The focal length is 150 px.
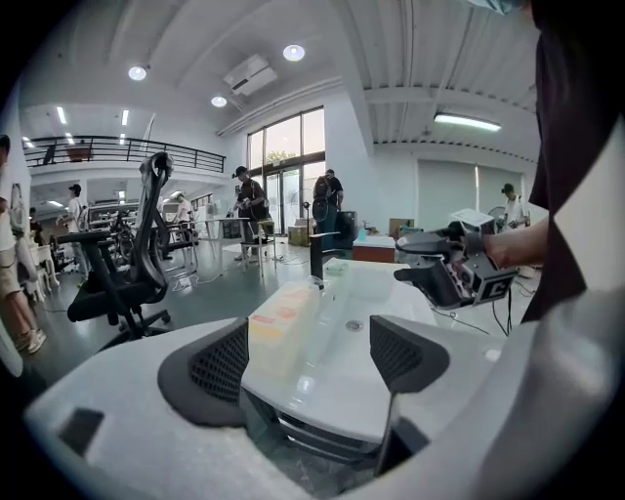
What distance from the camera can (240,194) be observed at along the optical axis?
2220mm

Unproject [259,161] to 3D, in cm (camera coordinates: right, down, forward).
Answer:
(-212.3, -338.5, 523.6)

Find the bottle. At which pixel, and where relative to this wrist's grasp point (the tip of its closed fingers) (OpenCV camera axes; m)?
[281, 327], offset (-0.058, 0.081, 0.111)

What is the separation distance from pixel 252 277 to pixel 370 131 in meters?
3.243

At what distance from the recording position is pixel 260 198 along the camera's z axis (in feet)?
7.116

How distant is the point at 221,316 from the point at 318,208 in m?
2.307

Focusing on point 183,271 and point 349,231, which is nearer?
point 183,271

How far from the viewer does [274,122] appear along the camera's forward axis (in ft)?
15.136

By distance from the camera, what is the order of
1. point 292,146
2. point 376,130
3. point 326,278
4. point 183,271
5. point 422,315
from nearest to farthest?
point 422,315 → point 326,278 → point 183,271 → point 376,130 → point 292,146

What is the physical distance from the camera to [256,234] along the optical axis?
1.940m

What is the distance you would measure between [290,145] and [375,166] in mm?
3047

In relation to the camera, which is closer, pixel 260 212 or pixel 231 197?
pixel 260 212

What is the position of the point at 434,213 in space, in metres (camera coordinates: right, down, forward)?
(3.071, -0.829, 3.058)

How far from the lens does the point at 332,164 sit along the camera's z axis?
12.560ft

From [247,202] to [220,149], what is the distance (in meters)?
5.610

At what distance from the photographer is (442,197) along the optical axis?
2.898 m

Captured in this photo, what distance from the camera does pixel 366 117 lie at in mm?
1866

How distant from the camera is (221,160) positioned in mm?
5348
